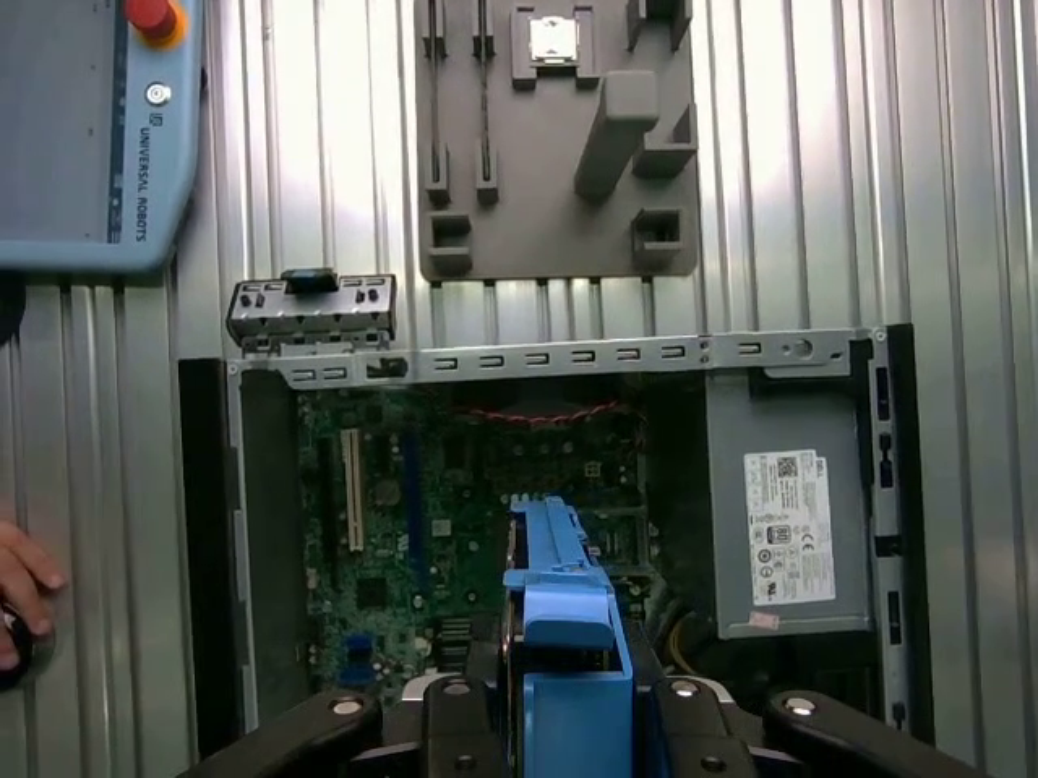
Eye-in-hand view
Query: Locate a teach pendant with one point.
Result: (90, 130)
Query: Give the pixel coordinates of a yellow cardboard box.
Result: This image doesn't seem to have a yellow cardboard box in it.
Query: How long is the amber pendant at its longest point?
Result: I can't find the amber pendant in this picture.
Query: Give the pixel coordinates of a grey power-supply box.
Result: (787, 511)
